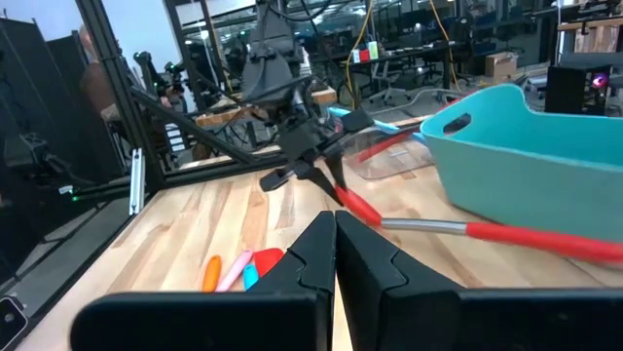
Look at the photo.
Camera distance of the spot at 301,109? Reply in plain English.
The distance between the lens and the spot at 301,109 is 41.0cm.

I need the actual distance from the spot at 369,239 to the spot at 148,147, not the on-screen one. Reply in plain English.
Between the spot at 369,239 and the spot at 148,147, the distance is 73.4cm.

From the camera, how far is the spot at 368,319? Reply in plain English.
The distance from the camera to the spot at 368,319 is 7.1cm.

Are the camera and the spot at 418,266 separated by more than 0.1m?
No

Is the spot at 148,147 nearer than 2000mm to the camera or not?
Yes

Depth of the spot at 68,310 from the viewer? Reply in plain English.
Relative to the camera, the spot at 68,310 sits at a depth of 38.4cm.

